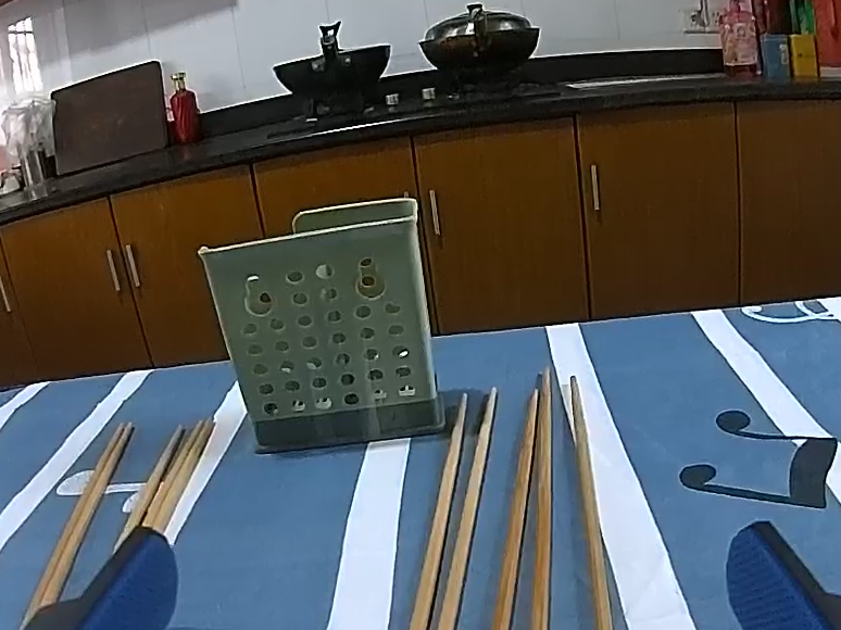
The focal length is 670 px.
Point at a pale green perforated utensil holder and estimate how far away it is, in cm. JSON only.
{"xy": [321, 310], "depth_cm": 39.9}
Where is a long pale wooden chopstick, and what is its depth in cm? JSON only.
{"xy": [453, 452], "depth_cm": 40.2}
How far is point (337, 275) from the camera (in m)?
0.39
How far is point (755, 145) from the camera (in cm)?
150.8
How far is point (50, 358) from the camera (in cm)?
162.0
